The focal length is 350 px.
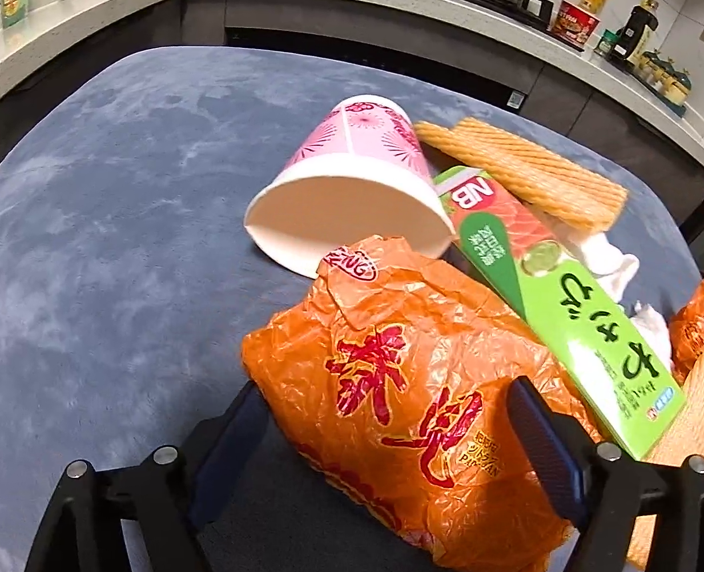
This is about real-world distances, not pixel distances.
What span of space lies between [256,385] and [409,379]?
4.7cm

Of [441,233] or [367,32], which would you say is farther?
[367,32]

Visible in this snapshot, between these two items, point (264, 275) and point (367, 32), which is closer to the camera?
point (264, 275)

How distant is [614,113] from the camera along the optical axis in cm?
49.2

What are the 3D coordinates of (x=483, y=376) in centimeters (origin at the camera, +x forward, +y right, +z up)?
(9.7, 3.9, -2.7)

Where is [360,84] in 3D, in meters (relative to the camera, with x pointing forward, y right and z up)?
(0.272, 0.004, 0.176)

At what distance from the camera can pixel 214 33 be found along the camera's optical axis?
19.89 inches

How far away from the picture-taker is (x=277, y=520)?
97 mm

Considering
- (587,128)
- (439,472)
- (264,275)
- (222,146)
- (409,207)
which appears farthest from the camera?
(587,128)

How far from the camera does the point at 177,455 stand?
6.9 centimetres

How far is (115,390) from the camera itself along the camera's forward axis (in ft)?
0.36

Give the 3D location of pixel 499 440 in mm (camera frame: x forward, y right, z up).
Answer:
(91, 43, -47)

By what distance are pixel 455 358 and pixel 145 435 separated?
11.1 centimetres

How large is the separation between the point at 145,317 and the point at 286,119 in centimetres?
16.2

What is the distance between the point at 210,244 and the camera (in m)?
0.15

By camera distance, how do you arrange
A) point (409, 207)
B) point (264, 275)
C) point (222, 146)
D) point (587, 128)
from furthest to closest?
point (587, 128), point (222, 146), point (264, 275), point (409, 207)

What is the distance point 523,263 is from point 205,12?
695mm

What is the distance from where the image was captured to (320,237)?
13.9 cm

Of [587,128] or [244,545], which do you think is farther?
[587,128]

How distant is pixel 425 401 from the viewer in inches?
3.61

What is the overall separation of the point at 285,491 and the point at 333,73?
31.6 cm

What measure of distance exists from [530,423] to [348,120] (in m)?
0.14

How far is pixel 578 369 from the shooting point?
0.343 ft
